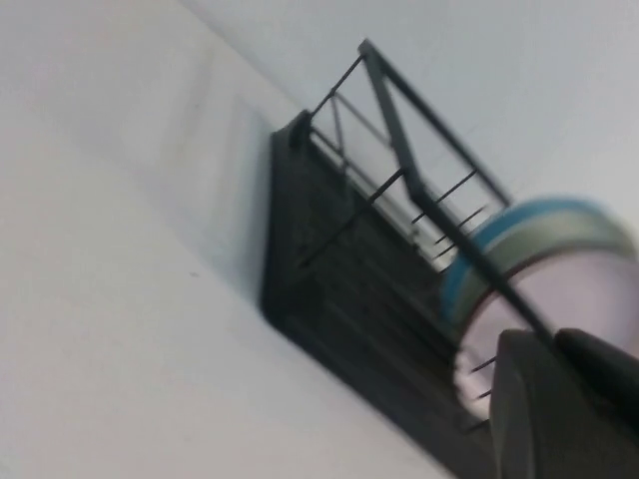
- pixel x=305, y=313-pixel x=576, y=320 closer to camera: pixel x=305, y=313
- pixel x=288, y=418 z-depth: 36.6 cm
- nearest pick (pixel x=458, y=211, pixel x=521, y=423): pixel x=521, y=423
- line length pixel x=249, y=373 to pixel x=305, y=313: 6.6 cm
